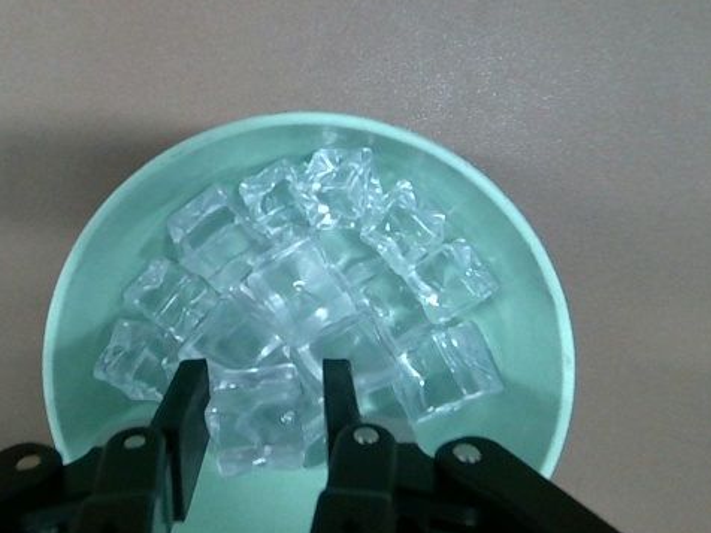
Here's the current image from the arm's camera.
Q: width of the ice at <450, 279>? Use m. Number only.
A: 0.020
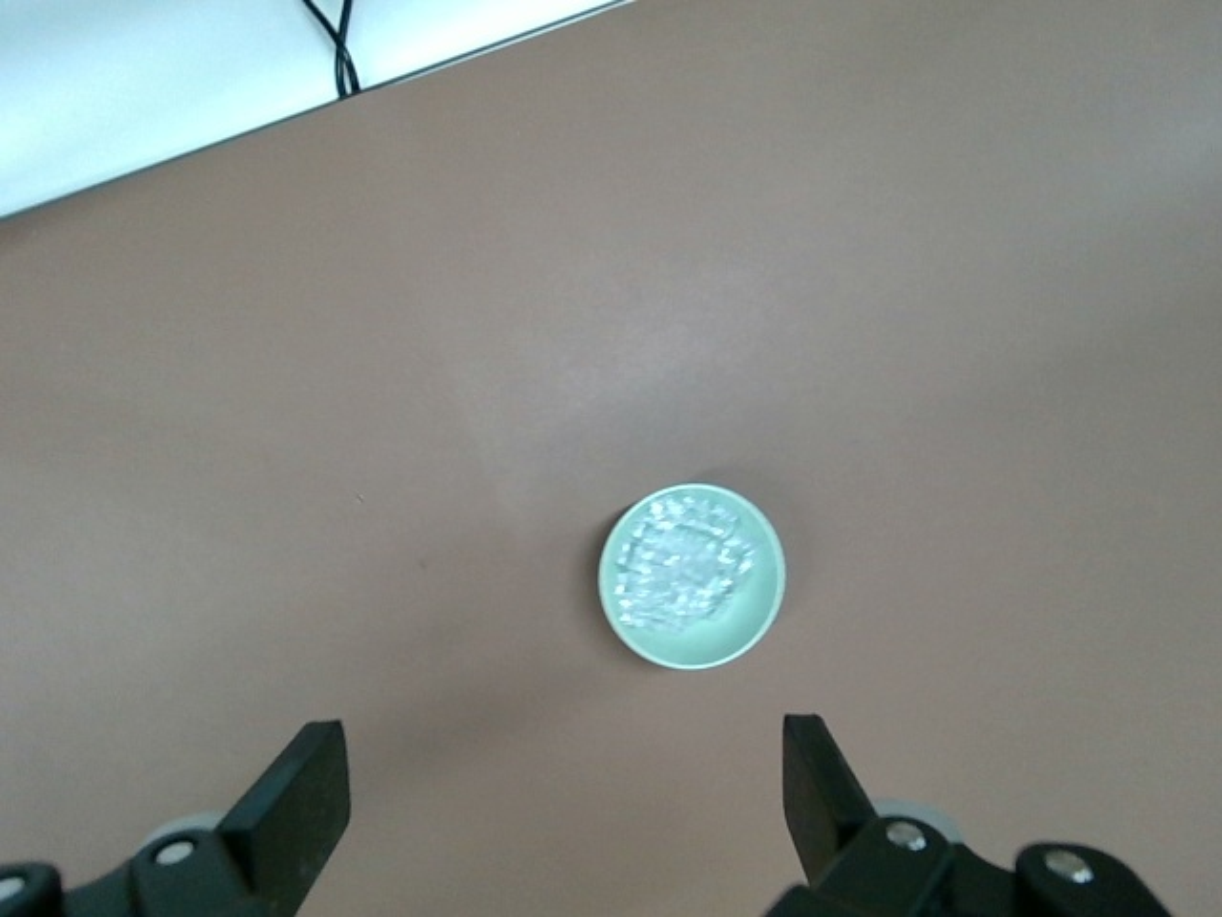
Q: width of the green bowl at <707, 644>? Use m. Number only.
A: 0.136
